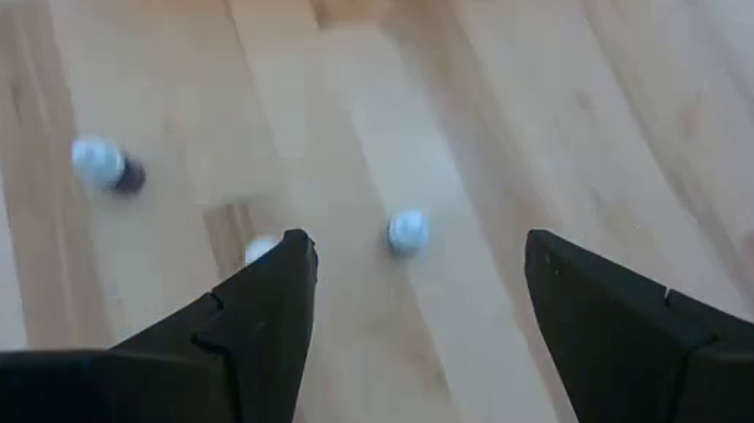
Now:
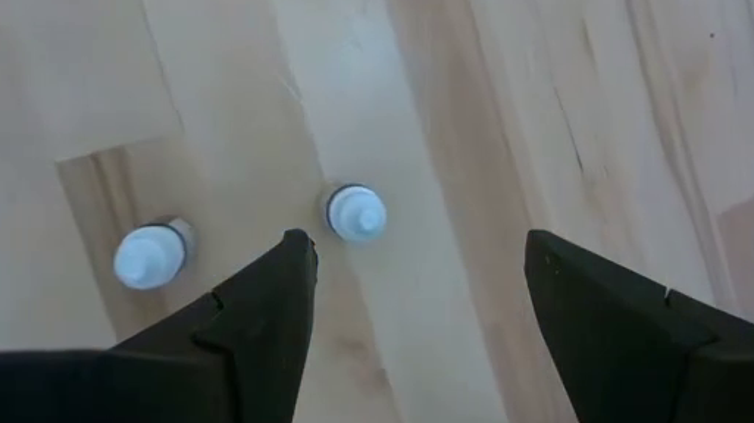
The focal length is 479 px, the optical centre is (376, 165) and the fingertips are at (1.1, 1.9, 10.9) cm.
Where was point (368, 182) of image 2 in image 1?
[418, 215]
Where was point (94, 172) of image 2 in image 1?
[227, 214]
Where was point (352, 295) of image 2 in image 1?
[411, 308]
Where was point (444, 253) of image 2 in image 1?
[484, 270]
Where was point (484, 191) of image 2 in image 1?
[512, 219]
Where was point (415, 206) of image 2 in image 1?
[456, 232]
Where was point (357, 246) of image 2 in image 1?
[413, 264]
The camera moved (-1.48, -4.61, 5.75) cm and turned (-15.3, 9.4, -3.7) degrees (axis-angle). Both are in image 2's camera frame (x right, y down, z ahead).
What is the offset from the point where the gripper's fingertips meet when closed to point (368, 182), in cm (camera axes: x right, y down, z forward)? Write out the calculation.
Same point in image 1: (418, 215)
Lens distortion: small
With the camera's turn undone = (418, 215) rotated by (15.3, -9.4, 3.7) degrees = (340, 86)
Disparity in y = 86 − 182 = -96 px
Pixels from centre = 86 − 165 = -79 px
Depth = (focal length × move down − pixels from centre × move ahead) / disparity = (479 × (-4.61) − (-79) × 5.75) / (-96) = (-2208.19 − (-454.25)) / (-96) = -1753.94 / (-96) = 18.3 cm
Right of the camera = (x − centre x) × depth / focal length = (368 − 376) × 18.3 / 479 = -0.3 cm
Down from the camera = (y − centre y) × depth / focal length = (182 − 165) × 18.3 / 479 = 0.6 cm
Offset = (right, down, depth) − fingertips = (-0.3, 0.6, 18.3) − (1.1, 1.9, 10.9) = (-1.4, -1.3, 7.4) cm
Between the fingers? no
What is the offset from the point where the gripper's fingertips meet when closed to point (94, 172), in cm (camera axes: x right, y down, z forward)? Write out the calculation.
Same point in image 1: (227, 214)
Lens distortion: small
With the camera's turn undone = (227, 214) rotated by (15.3, -9.4, 3.7) degrees = (134, 71)
Disparity in y = 71 − 172 = -101 px
Pixels from centre = 71 − 165 = -94 px
Depth = (focal length × move down − pixels from centre × move ahead) / disparity = (479 × (-4.61) − (-94) × 5.75) / (-101) = (-2208.19 − (-540.5)) / (-101) = -1667.69 / (-101) = 16.5 cm
Right of the camera = (x − centre x) × depth / focal length = (94 − 376) × 16.5 / 479 = -9.7 cm
Down from the camera = (y − centre y) × depth / focal length = (172 − 165) × 16.5 / 479 = 0.2 cm
Offset = (right, down, depth) − fingertips = (-9.7, 0.2, 16.5) − (1.1, 1.9, 10.9) = (-10.8, -1.7, 5.6) cm
Between the fingers? no
